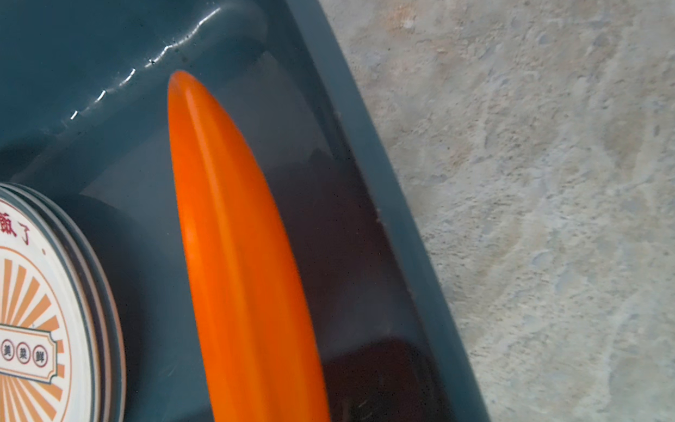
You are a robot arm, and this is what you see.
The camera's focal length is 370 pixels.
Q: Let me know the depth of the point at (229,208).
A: 8.1 centimeters
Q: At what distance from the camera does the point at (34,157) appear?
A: 20.7 centimeters
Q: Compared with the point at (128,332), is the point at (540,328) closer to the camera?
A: yes
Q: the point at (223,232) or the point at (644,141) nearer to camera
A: the point at (223,232)
